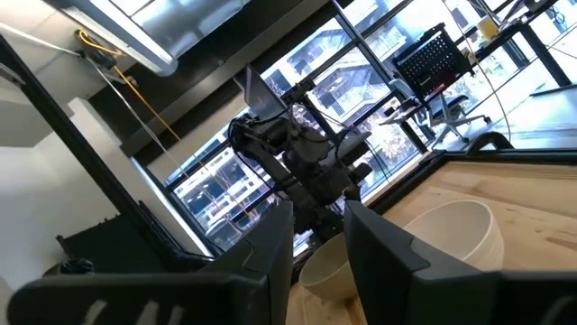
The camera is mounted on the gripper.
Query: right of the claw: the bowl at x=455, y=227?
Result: yep
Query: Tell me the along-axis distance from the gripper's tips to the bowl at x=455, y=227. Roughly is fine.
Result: About 0.27 metres, forward only.
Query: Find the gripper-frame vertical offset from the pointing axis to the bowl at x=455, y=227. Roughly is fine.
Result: Move 0.18 metres down.
